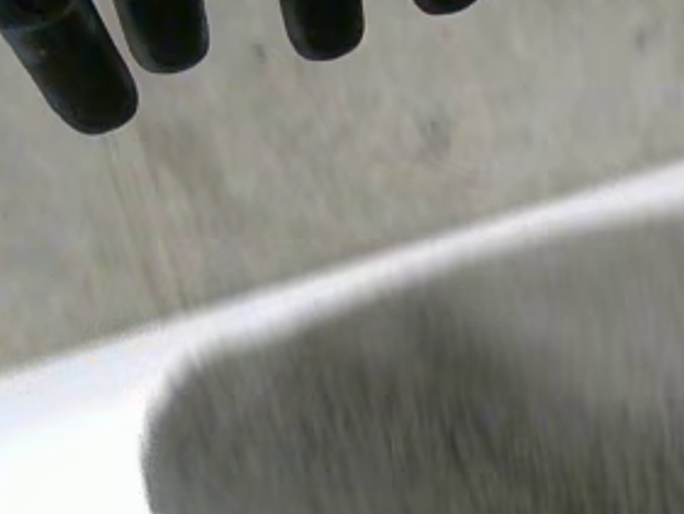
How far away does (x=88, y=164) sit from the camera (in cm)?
61.6

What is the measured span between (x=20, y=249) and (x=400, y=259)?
23.9 cm

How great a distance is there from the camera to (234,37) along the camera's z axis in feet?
2.112

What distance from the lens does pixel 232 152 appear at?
64.8 centimetres

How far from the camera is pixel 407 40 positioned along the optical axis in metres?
0.689

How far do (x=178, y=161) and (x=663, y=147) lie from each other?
0.397 m

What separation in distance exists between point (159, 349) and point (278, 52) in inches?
8.45

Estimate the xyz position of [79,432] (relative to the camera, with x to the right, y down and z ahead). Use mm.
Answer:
(-119, 81, 449)

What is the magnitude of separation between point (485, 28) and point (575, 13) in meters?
0.082

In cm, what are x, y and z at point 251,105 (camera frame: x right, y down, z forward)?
(-5.6, -9.7, 65.1)

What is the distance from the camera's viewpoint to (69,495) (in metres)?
0.375

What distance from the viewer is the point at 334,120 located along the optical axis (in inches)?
26.51

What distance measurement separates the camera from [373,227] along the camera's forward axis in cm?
68.8

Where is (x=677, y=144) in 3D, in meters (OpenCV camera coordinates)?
(0.282, -0.095, 0.787)

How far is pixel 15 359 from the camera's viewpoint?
0.607m

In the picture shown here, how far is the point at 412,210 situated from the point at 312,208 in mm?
76

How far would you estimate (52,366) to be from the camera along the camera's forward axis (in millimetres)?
588

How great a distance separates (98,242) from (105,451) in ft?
0.758
